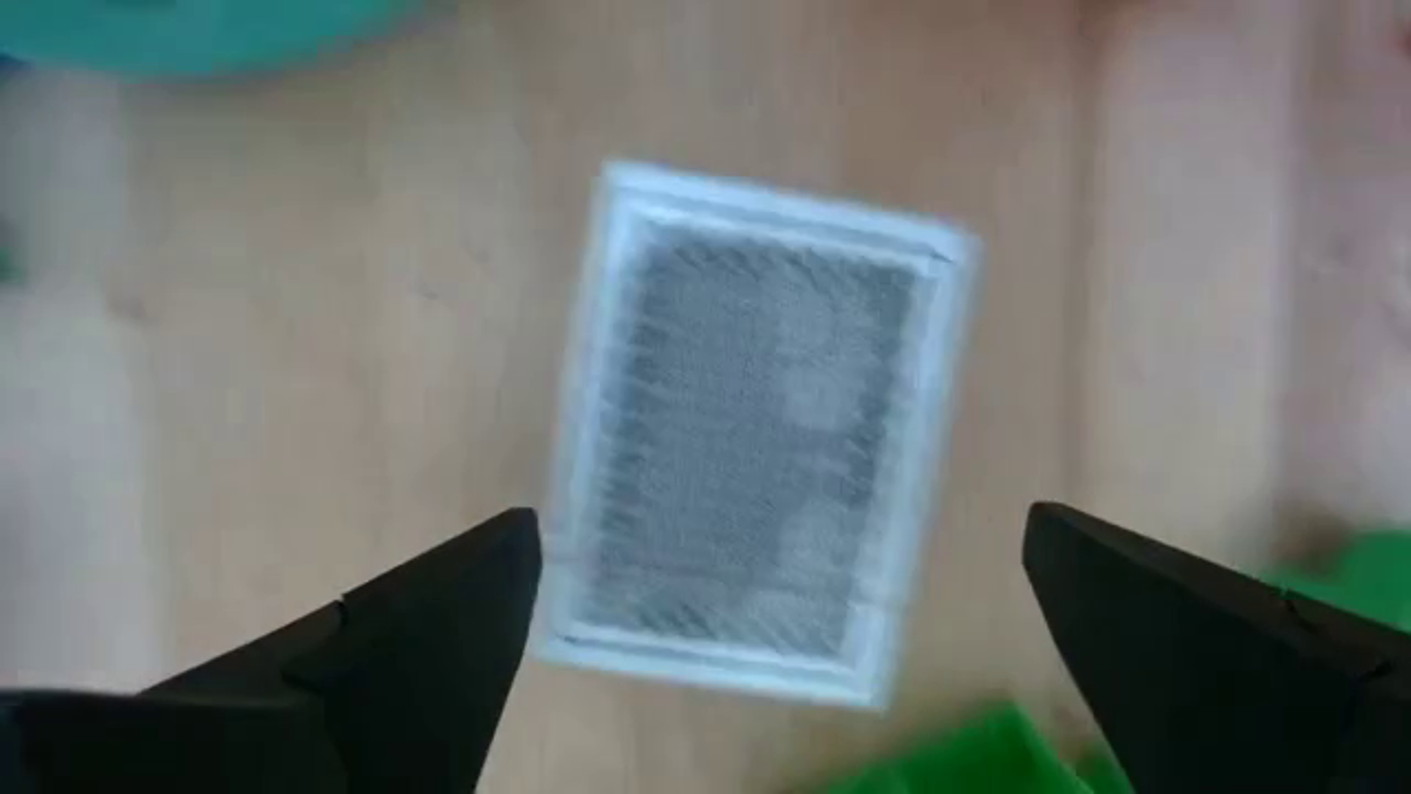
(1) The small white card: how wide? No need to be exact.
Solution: 8 cm.
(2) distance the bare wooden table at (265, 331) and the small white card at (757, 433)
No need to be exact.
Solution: 10 cm.
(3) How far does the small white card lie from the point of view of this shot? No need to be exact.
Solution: 15 cm.
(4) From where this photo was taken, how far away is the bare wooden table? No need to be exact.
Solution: 14 cm.
